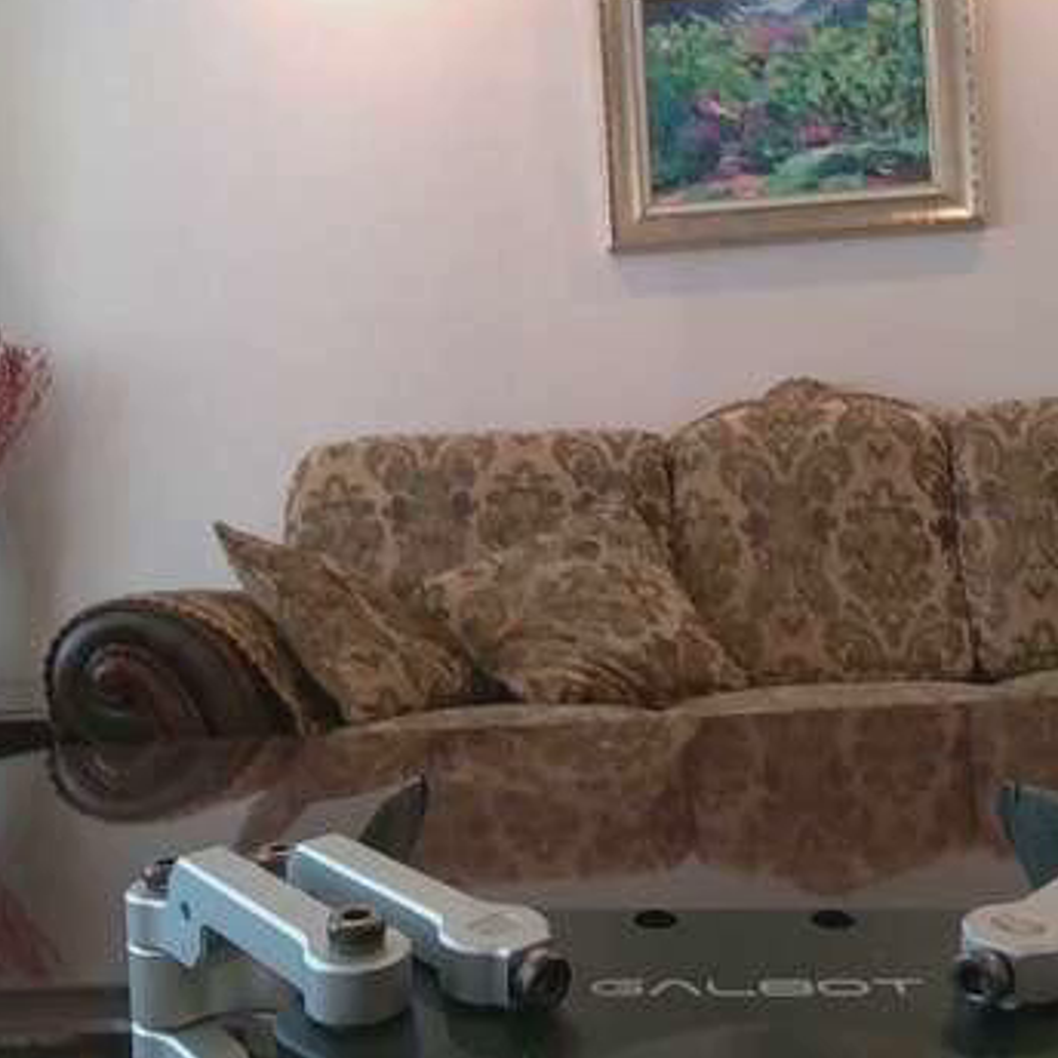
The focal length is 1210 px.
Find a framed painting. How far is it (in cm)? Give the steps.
Position in the image: (785, 81)
Endpoints: (606, 100), (974, 75)
Size in the image = √((974 − 606)² + (100 − 75)²) = 369 px
True size ≈ 74.0 cm
Distance = focal length × true size / size in the image = 1210 × 74.0 / 369 = 242.7 cm
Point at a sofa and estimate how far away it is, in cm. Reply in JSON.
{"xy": [825, 552], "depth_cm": 209.2}
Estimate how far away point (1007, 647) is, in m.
2.022
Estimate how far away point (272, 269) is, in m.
2.492
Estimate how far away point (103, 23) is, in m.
2.545
